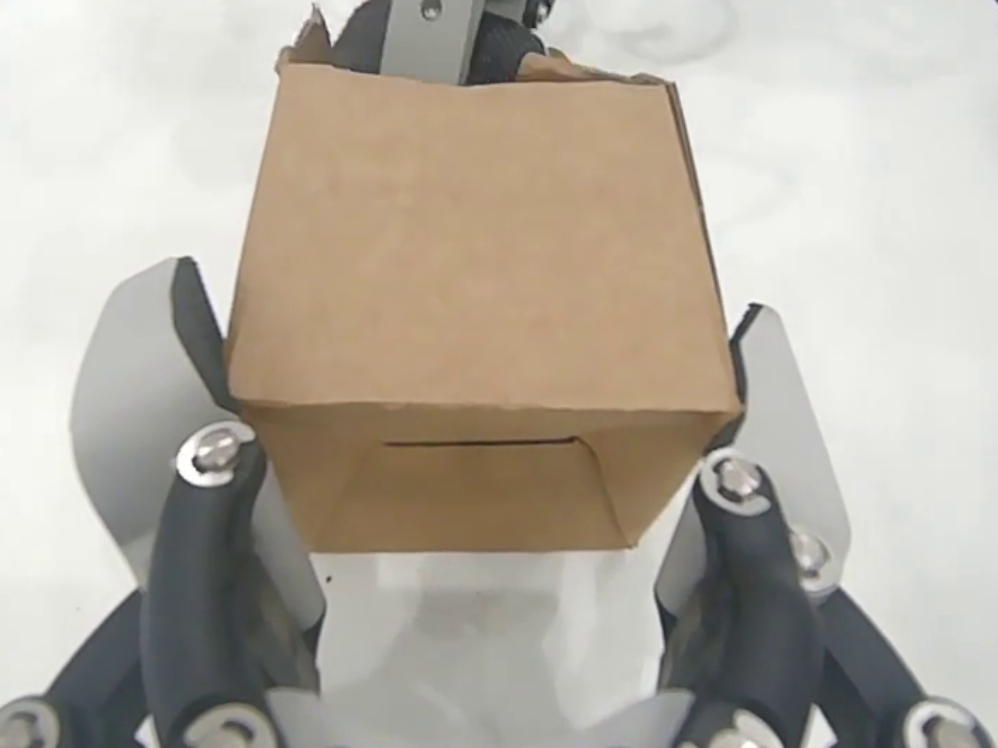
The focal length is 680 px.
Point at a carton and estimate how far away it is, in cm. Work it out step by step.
Position in the image: (474, 259)
Edges: (233, 309), (722, 309)
Span in pixels = 722 − 233 = 489 px
Real span ≈ 7.5 cm
Distance = focal length × real span / span in pixels = 680 × 7.5 / 489 = 10.4 cm
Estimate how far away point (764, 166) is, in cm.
24.9
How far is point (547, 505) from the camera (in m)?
0.13
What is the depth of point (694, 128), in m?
0.26
